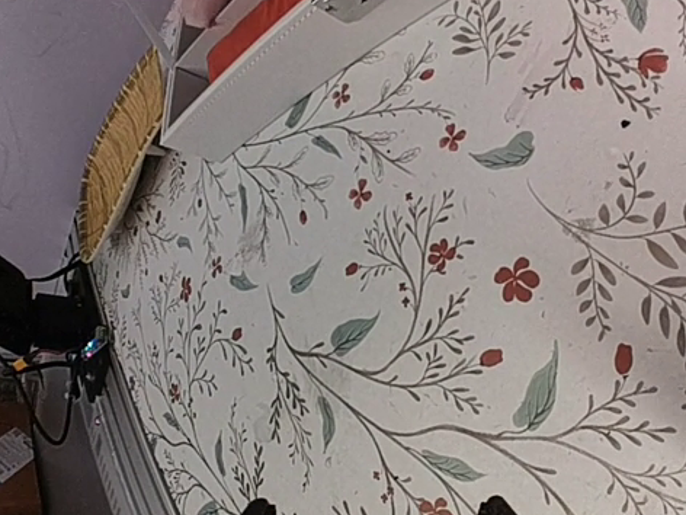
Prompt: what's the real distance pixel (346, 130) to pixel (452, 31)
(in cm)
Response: 7.5 centimetres.

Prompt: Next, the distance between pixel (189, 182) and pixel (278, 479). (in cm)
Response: 23.9 centimetres.

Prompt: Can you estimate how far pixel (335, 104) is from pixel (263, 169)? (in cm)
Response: 6.6 centimetres.

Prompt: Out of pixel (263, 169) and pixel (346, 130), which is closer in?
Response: Pixel (346, 130).

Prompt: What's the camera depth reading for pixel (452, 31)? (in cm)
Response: 21.0 centimetres.

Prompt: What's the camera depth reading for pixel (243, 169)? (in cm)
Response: 32.1 centimetres.

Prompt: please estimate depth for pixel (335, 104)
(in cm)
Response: 26.2 centimetres.

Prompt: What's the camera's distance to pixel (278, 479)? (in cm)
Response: 24.6 centimetres.

